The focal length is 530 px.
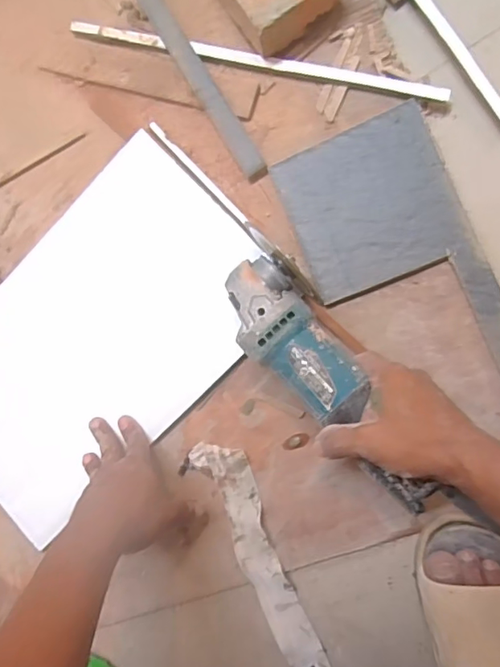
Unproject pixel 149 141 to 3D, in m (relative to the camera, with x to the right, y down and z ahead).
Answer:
(-0.102, -0.194, 0.537)

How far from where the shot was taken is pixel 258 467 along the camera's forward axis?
526 millimetres

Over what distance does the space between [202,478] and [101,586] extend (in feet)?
0.61

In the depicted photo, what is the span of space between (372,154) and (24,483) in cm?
49.8

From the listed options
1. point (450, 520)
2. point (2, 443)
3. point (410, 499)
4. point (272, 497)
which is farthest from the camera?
point (2, 443)

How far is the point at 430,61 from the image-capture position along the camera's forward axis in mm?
512

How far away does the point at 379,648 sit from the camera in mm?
510

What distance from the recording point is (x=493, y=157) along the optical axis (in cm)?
49.5

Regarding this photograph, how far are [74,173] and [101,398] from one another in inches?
9.67

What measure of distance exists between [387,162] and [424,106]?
2.75 inches

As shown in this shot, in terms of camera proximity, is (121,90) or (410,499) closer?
(410,499)

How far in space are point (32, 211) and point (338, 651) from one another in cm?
55.1

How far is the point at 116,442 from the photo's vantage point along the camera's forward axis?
53.1 centimetres

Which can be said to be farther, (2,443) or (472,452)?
(2,443)

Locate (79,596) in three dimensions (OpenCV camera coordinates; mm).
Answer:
(-106, 163, 329)

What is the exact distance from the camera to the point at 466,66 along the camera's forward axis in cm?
48.4

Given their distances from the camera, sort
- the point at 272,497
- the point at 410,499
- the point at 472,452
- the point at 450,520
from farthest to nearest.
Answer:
the point at 272,497 → the point at 450,520 → the point at 410,499 → the point at 472,452

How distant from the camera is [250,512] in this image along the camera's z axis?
1.707 ft

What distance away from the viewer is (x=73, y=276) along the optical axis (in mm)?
568

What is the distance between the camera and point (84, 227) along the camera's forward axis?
21.75 inches

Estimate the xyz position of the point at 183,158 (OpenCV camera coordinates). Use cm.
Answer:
(-6.6, -17.5, 53.2)

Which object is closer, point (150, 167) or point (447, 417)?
point (447, 417)

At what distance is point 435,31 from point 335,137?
135 mm
